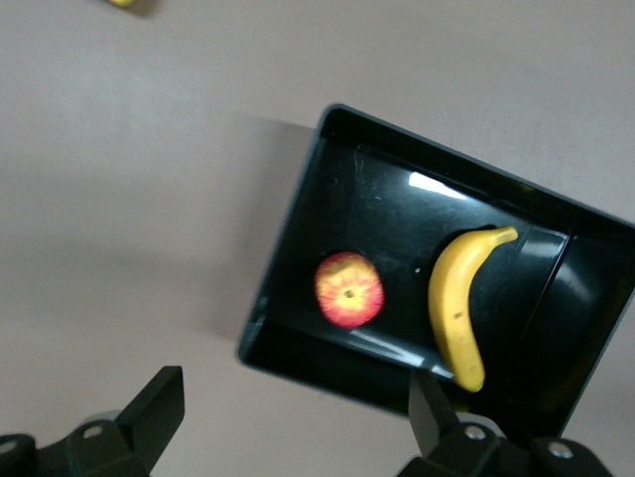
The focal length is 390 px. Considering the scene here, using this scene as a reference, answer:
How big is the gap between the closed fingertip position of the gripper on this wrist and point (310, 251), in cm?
27.1

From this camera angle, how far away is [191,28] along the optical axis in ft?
1.270

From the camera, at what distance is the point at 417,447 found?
0.480 m

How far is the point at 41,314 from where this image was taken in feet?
1.420

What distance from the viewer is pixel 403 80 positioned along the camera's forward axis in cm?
40.3

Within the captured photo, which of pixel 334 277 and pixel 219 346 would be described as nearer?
pixel 334 277

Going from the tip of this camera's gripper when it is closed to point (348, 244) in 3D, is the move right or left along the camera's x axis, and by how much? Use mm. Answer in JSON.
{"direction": "right", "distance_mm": 42}

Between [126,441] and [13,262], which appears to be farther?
[13,262]

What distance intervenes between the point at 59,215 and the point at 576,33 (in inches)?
22.98

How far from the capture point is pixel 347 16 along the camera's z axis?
0.390 m

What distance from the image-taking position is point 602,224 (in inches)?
14.00

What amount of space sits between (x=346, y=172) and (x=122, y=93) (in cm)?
24.7

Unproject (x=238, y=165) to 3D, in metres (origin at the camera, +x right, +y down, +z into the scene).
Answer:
(-0.088, -0.083, 0.412)

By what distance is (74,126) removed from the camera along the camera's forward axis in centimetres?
39.9

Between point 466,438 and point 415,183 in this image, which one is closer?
point 466,438

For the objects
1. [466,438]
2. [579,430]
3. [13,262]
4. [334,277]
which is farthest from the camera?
[579,430]

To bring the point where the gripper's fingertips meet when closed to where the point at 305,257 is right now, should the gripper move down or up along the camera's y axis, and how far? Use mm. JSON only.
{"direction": "up", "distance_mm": 45}

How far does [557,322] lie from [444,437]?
0.394 meters

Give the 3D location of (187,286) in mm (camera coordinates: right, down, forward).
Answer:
(-151, 50, 433)

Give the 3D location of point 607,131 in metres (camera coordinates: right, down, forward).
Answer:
(0.314, -0.121, 0.417)

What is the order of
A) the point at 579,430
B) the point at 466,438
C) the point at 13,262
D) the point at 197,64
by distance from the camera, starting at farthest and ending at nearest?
the point at 579,430
the point at 13,262
the point at 197,64
the point at 466,438

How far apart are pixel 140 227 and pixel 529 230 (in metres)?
0.434

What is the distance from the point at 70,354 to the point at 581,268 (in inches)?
23.07

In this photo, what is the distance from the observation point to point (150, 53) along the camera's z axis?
0.390 meters

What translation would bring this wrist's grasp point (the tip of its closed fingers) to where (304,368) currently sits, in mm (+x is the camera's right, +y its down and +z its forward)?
(-6, 61, 215)

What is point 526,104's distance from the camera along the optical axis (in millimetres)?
409

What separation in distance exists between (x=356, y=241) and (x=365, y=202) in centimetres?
4.5
